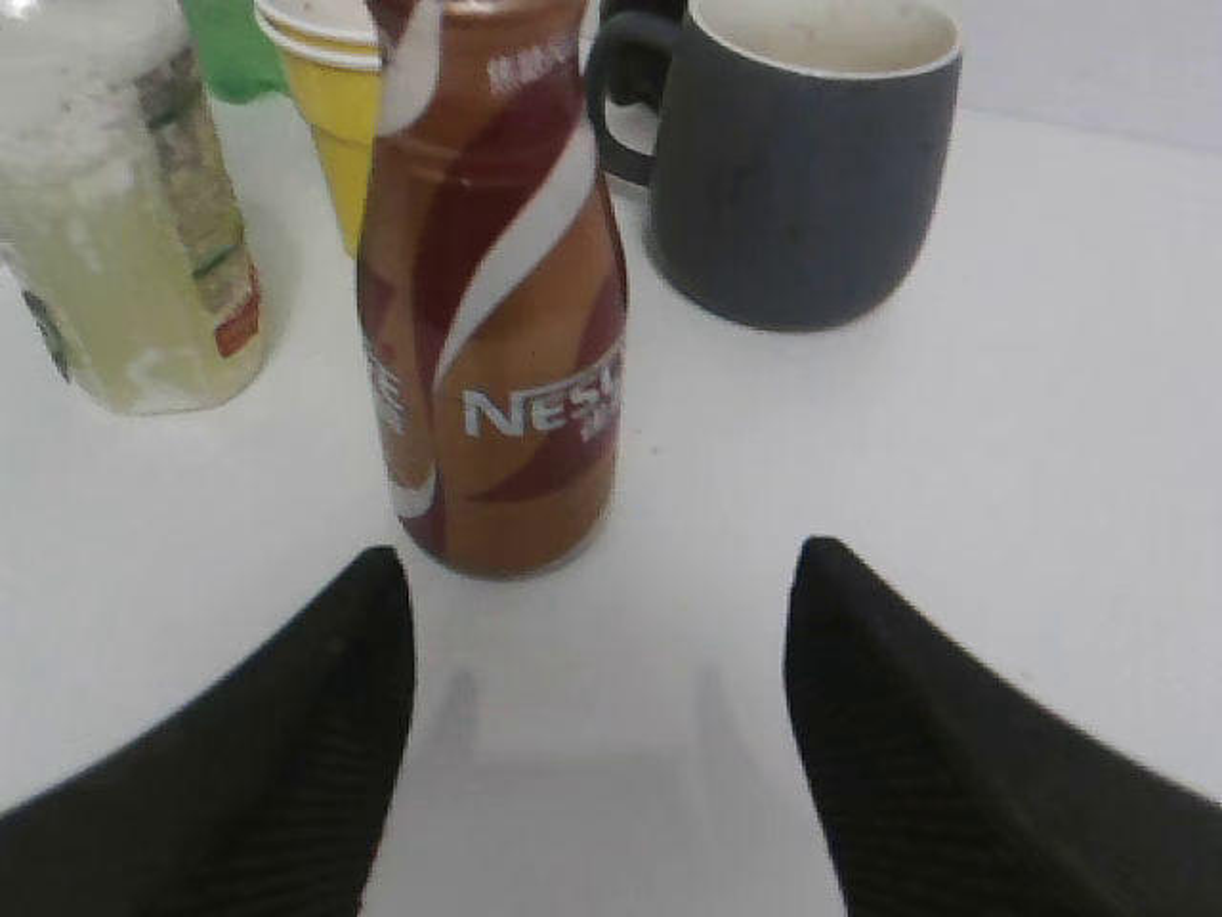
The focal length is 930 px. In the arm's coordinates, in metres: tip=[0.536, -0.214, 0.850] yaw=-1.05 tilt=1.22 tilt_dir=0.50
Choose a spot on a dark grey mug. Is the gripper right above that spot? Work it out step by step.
Dark grey mug: at (802, 163)
Where the gripper would land: (576, 872)
Gap right in the picture ≈ 0.056 m
Gap up in the picture ≈ 0.159 m
Picture right, in the arm's axes = (cos(yaw), sin(yaw)) = (cos(-1.05), sin(-1.05)) = (0.498, -0.867)
Picture up, in the arm's axes = (-sin(yaw), cos(yaw)) = (0.867, 0.498)
Move = gap right · picture right + gap up · picture up = 0.056 · (0.498, -0.867) + 0.159 · (0.867, 0.498) = (0.166, 0.031) m
Goal = tip + move = (0.536, -0.214) + (0.166, 0.031) = (0.702, -0.183) m
Distance to move = √(0.166² + 0.031²) = 0.169 m
Lined up (within 0.02 m)? 0.169 ≥ 0.02, so no
